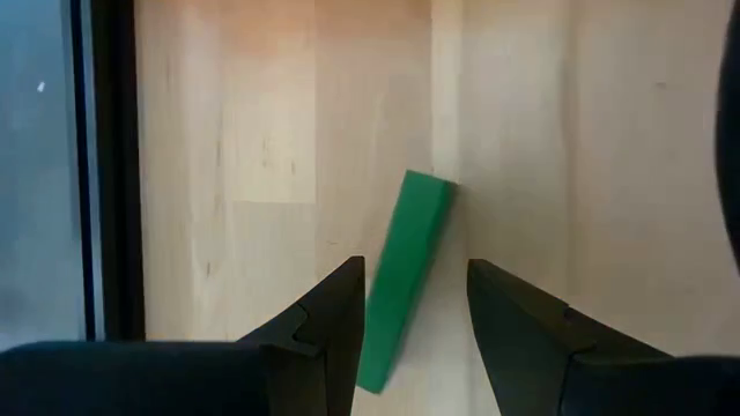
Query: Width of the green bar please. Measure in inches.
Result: 0.6 in
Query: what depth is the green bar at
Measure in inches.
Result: 4.7 in
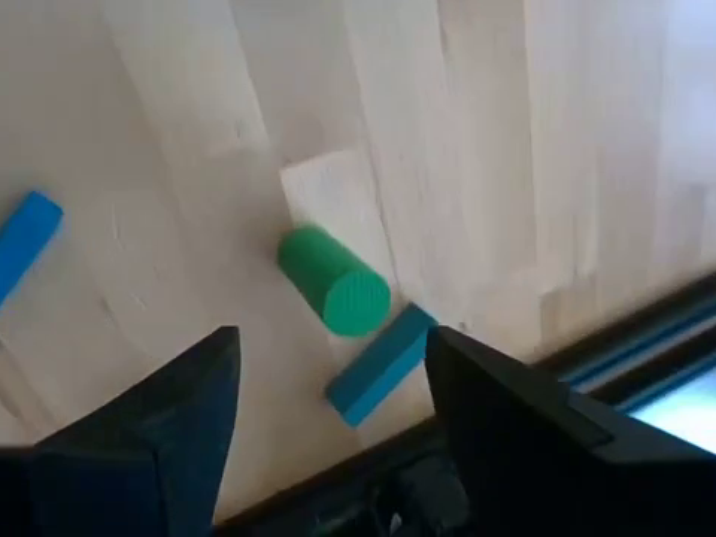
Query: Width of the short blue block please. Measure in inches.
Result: 1.0 in
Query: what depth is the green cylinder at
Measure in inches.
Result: 7.4 in
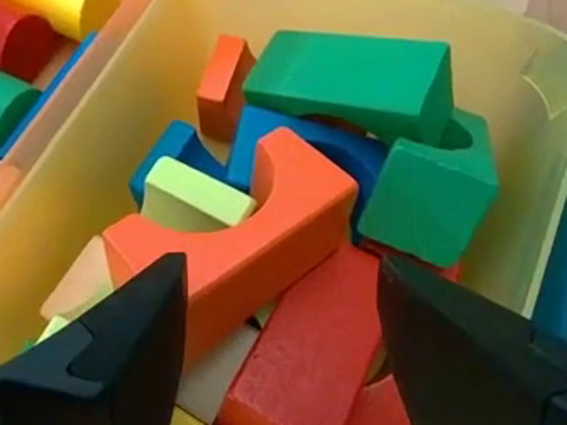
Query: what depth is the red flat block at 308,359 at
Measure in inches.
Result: 5.7 in
